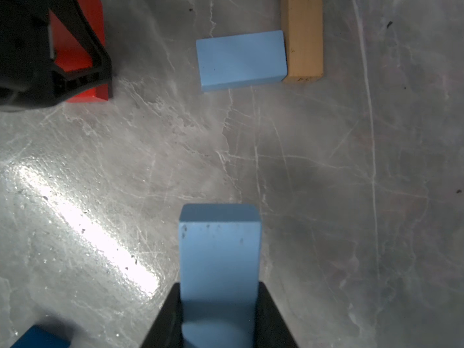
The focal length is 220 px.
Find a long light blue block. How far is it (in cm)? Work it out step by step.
Pixel: (240, 59)
Edge pixels: (198, 66), (285, 55)
Size in the image = sqrt((285 - 198)^2 + (66 - 55)^2) = 88 px
Real size ≈ 6.0 cm
Distance from the camera = focal length * real size / size in the image = 220 * 6.0 / 88 = 15.0 cm
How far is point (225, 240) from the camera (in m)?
0.075
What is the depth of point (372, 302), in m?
0.176
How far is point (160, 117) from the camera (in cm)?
16.1
